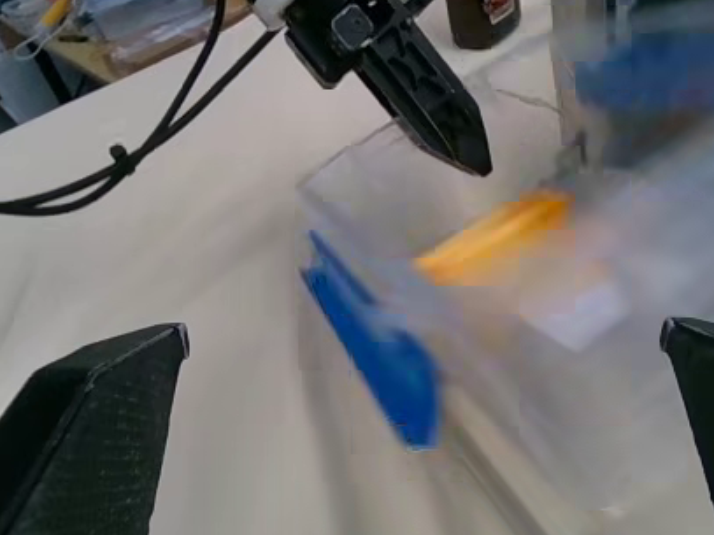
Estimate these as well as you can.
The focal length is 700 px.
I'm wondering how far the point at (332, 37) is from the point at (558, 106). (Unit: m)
0.123

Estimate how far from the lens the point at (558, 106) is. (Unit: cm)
32.9

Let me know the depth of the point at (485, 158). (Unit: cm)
29.0

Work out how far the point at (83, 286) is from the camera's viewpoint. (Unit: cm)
43.8

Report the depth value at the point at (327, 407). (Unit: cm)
31.6

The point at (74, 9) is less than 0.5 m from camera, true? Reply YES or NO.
NO

